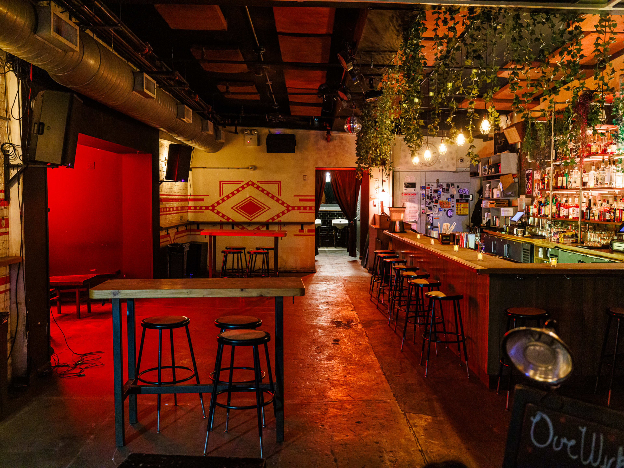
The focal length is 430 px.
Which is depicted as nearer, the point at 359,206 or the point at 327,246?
the point at 359,206

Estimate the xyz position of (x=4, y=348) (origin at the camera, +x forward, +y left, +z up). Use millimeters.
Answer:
(3199, 2298, -856)

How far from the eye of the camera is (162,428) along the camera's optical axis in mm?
2984

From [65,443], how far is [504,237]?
7439 mm

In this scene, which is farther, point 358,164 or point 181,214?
point 181,214

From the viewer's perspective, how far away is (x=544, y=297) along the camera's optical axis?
3646mm

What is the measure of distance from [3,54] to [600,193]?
7548mm

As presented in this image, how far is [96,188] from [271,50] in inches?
146

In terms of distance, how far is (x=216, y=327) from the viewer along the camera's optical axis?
202 inches

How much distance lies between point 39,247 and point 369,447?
3.49 m

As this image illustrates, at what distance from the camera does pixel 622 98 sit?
4.39 m

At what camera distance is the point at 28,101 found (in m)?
3.89

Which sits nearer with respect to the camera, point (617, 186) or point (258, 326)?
point (258, 326)

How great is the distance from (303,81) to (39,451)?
17.6 ft

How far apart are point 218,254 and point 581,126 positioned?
24.3 ft

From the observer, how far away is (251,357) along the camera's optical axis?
173 inches

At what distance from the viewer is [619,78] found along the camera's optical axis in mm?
5078

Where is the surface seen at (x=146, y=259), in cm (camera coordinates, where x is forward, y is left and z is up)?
(718, 278, -43)

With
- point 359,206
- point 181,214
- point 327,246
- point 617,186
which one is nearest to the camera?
point 617,186

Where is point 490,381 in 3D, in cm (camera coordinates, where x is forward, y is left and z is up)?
(368, -153, -127)

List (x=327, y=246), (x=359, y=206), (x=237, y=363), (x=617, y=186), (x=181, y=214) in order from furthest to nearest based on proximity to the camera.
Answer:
(x=327, y=246)
(x=359, y=206)
(x=181, y=214)
(x=617, y=186)
(x=237, y=363)

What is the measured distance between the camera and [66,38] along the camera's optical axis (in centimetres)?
325

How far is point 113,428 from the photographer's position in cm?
298
